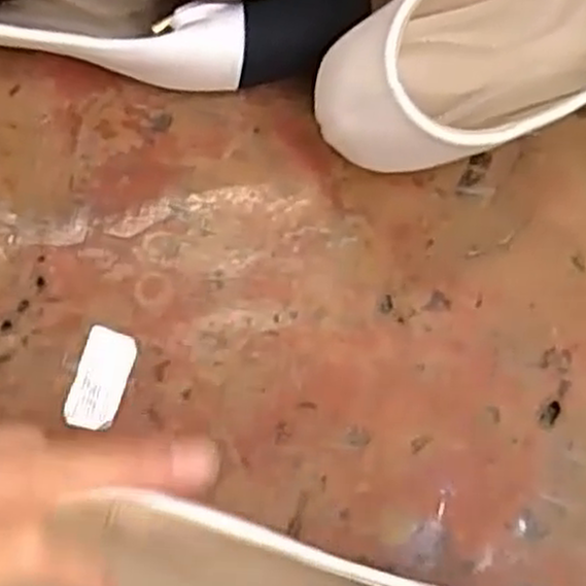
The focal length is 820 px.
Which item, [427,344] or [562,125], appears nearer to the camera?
[427,344]

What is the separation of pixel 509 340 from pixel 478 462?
5.4 cm

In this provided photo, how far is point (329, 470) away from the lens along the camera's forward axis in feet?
1.043

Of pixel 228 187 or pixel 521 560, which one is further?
pixel 228 187

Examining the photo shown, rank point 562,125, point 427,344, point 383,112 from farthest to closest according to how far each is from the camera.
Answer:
1. point 562,125
2. point 427,344
3. point 383,112

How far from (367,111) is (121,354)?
13.8 cm

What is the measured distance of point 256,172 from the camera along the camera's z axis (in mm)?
366

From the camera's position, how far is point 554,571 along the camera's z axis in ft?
1.006

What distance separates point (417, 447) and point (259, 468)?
6.2 centimetres

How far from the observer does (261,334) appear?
33.8 cm

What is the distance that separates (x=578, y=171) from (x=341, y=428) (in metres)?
0.164

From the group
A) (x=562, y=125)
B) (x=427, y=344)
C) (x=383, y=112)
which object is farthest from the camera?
(x=562, y=125)

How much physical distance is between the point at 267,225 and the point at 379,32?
0.095 metres

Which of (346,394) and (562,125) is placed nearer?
(346,394)

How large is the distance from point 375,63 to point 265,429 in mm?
147

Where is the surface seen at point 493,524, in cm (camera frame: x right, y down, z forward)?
(7.7, 8.8, 31.2)

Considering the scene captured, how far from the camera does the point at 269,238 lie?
1.160 feet

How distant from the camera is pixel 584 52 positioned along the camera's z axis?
37.4 cm

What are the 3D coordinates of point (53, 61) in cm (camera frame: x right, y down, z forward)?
(-11.1, -10.7, 37.7)

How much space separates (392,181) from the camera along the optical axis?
1.201ft

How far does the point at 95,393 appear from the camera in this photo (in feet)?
1.075

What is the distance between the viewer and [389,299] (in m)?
0.342

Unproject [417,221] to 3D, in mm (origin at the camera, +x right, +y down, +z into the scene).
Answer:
(55, -31, 357)
